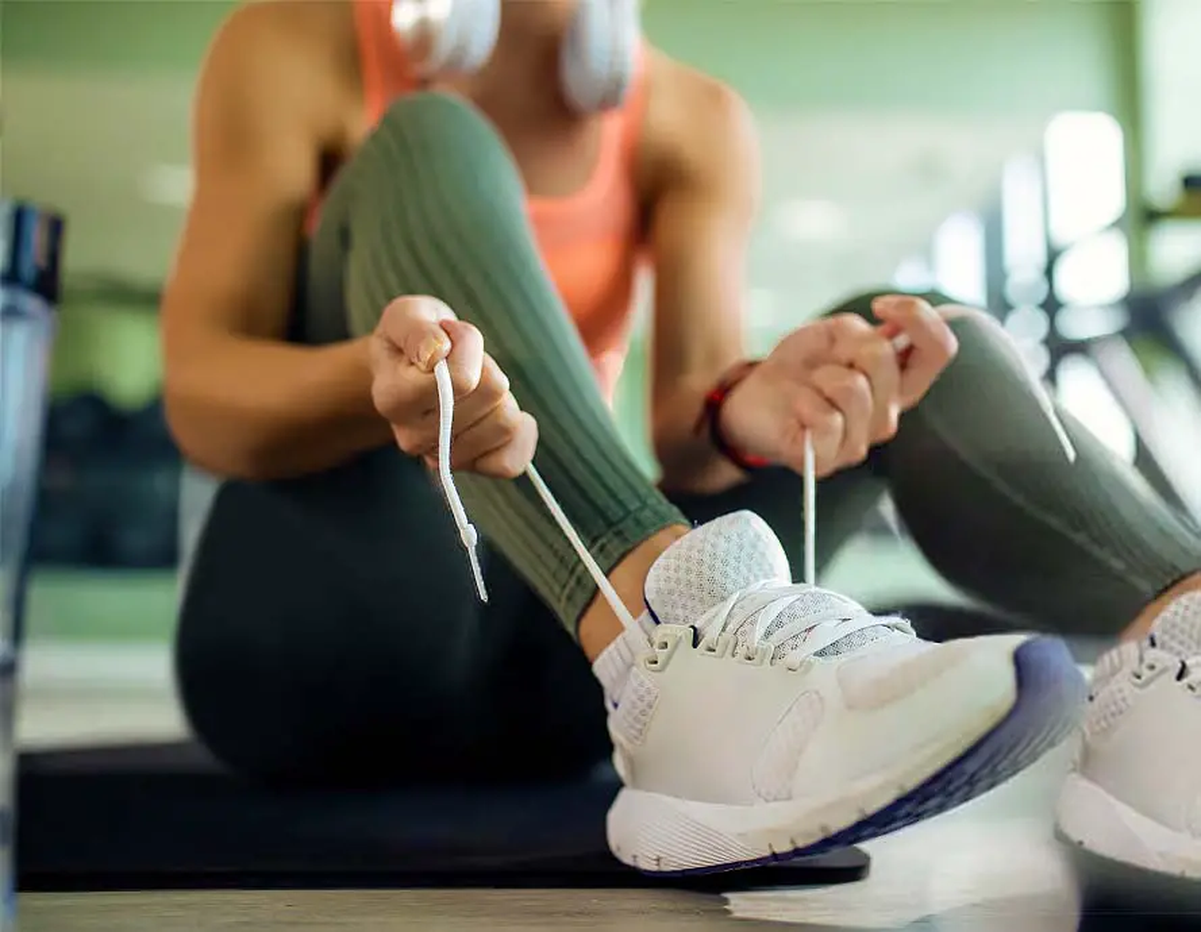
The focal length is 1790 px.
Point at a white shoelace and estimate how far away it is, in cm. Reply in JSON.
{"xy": [542, 495], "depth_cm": 103.8}
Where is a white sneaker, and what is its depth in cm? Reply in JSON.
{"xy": [803, 711], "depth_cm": 91.6}
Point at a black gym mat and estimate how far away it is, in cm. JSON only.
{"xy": [322, 831], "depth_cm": 116.6}
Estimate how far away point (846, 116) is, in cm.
146.0
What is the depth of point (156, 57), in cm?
141.0
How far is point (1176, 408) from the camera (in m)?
1.33
